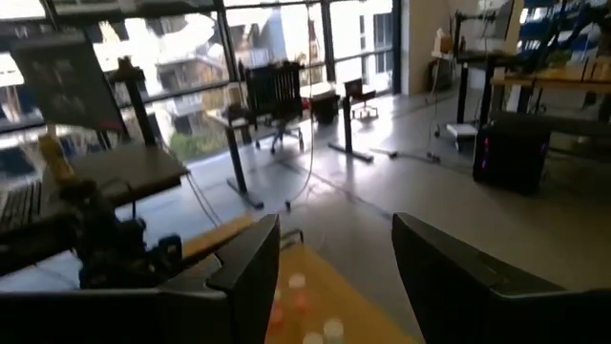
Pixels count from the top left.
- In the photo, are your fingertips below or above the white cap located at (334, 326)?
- Above.
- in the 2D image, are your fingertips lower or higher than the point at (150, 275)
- Higher.
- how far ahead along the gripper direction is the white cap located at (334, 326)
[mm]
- 274 millimeters.
